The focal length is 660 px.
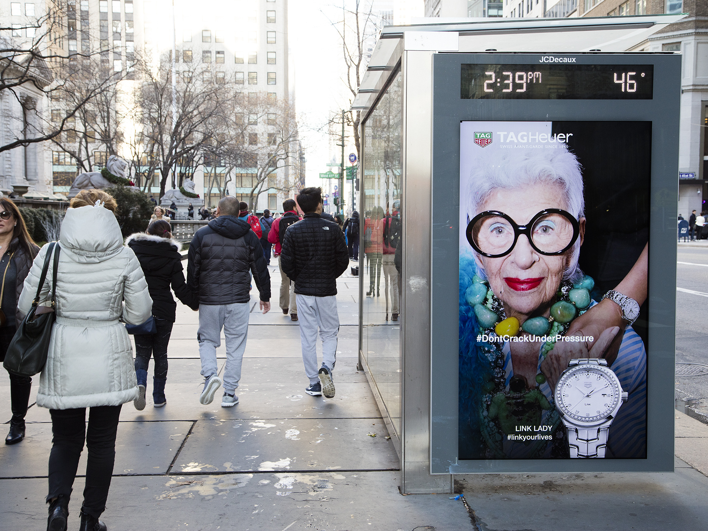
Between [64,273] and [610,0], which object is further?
[610,0]

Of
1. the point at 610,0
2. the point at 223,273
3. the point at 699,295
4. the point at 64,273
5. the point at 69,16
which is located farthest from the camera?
the point at 610,0

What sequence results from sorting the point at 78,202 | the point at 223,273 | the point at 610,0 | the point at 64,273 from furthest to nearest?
the point at 610,0 → the point at 223,273 → the point at 78,202 → the point at 64,273

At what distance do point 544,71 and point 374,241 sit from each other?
8.29 feet

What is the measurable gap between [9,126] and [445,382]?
58.4m

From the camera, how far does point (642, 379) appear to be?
154 inches

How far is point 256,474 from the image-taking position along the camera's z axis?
14.3 feet

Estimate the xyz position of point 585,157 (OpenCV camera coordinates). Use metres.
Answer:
(1.35, -0.63, 3.81)

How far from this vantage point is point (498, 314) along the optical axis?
388 cm

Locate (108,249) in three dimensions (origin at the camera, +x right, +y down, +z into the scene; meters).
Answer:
(-1.28, -0.08, 3.50)

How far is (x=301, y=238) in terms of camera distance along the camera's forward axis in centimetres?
623

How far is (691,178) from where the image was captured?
44146mm

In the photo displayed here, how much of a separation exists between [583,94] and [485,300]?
1.32 metres

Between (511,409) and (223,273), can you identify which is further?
(223,273)

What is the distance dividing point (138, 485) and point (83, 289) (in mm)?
1464

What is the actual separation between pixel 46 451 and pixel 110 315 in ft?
6.35

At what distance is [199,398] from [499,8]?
7903cm

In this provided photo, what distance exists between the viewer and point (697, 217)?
39.8 m

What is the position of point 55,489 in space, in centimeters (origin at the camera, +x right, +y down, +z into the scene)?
(-153, 115, 343)

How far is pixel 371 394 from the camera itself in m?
6.44

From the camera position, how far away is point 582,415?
3906mm

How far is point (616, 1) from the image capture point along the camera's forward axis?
4790 cm

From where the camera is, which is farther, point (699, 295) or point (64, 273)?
point (699, 295)
